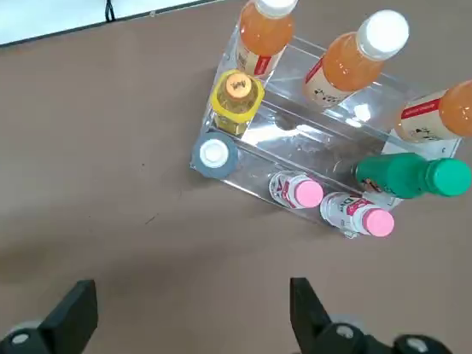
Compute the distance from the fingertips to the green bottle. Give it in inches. 15.1 inches
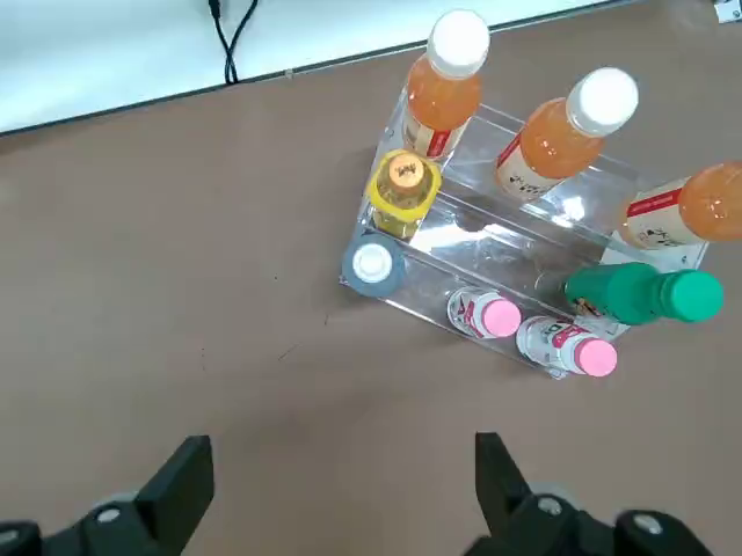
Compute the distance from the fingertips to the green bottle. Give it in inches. 15.2 inches
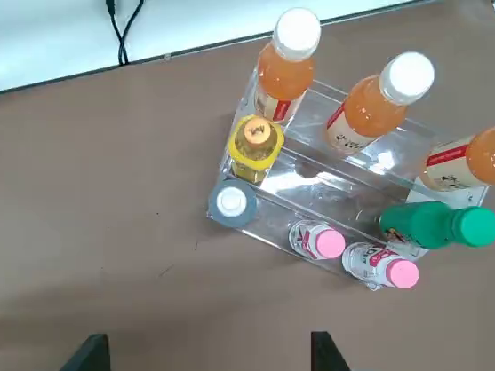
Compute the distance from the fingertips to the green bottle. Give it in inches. 15.2 inches
